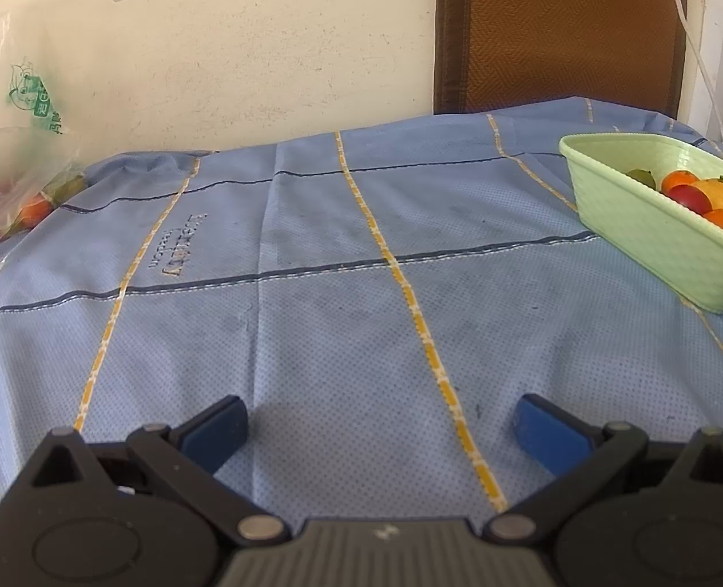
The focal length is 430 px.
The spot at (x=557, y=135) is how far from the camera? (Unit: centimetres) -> 39.4 cm
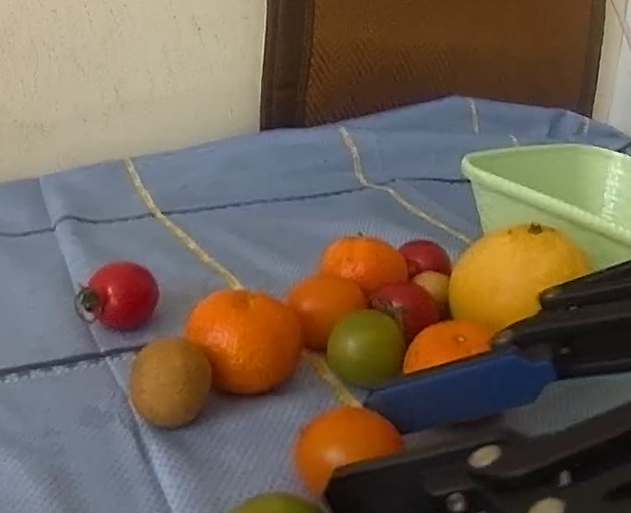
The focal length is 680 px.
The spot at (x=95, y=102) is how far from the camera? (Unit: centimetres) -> 47.4 cm
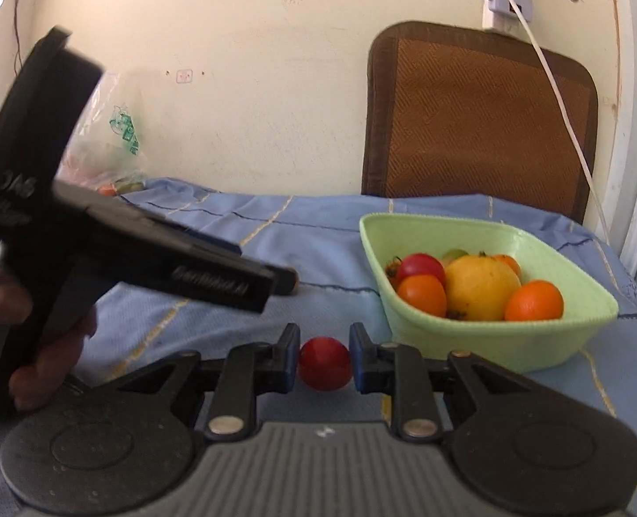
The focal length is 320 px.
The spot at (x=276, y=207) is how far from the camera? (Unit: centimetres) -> 48.5 cm
